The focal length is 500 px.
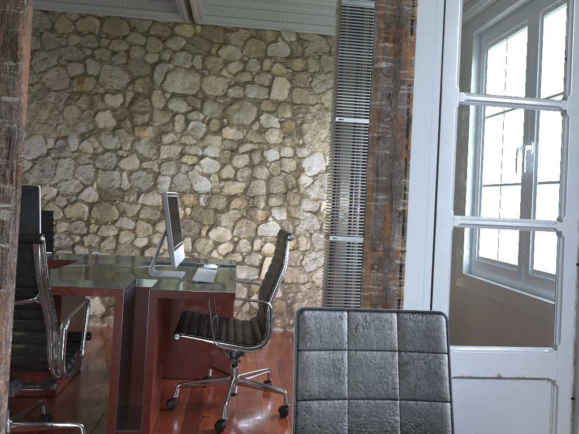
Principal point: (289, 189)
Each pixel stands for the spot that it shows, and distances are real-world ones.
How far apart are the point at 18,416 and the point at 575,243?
2466 millimetres

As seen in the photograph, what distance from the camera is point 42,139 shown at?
4425mm

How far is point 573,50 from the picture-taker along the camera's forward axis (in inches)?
70.2

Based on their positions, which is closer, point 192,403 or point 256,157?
point 192,403

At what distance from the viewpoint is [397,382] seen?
1.34 m

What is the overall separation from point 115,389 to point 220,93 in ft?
9.39

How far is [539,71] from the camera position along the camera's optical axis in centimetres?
178

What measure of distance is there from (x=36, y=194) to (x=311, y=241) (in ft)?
7.72

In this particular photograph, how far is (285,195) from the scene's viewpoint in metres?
4.64

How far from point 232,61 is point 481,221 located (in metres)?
3.37

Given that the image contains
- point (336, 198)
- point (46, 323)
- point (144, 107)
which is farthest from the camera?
point (144, 107)

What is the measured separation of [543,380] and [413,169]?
884 mm

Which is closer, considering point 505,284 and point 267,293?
point 505,284

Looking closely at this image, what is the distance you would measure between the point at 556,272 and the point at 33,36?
448cm

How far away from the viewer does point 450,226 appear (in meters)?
1.72

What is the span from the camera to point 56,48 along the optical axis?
4.45 meters

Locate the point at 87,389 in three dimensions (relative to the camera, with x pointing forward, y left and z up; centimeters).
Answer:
(303, 122, -121)

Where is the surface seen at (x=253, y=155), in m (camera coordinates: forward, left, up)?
(4.62, 0.34, 0.31)

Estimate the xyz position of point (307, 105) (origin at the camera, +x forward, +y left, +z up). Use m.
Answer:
(4.68, -0.17, 0.78)

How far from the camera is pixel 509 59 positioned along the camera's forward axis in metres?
1.77

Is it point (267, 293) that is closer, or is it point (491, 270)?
point (491, 270)

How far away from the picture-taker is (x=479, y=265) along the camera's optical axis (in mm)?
1748

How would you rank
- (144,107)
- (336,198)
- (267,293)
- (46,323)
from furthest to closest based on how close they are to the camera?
(144,107) → (267,293) → (46,323) → (336,198)
